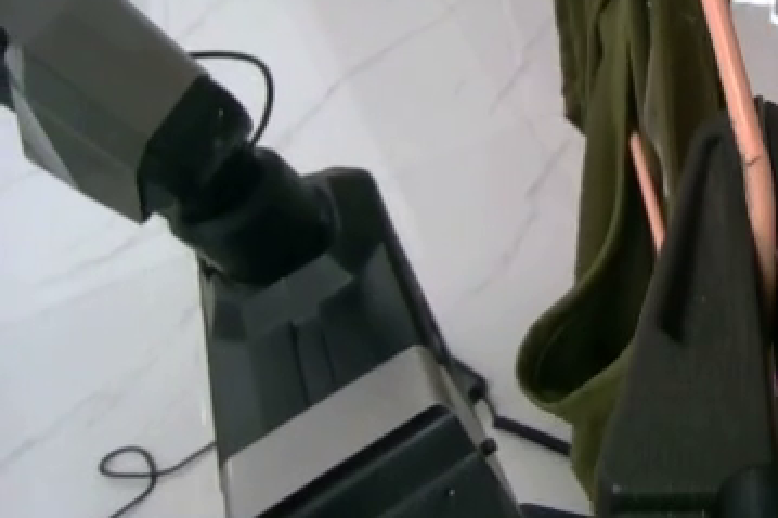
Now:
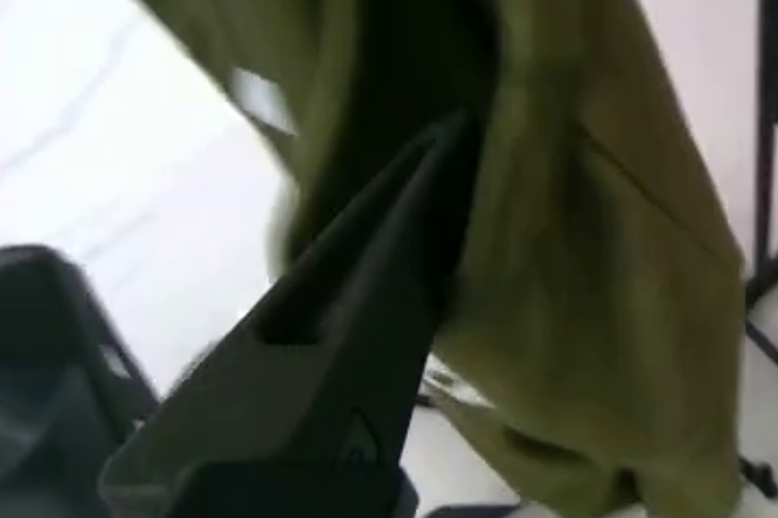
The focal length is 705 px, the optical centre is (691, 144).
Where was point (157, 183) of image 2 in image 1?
hidden
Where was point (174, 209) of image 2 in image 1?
hidden
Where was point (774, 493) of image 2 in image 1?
out of view
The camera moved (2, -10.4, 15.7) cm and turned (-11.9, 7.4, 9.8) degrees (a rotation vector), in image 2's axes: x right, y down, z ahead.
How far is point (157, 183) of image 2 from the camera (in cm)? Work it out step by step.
In image 1: hidden, so can't triangulate
Estimated depth ≈ 134.9 cm
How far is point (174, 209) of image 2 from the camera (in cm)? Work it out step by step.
In image 1: hidden, so can't triangulate
Estimated depth ≈ 131.3 cm
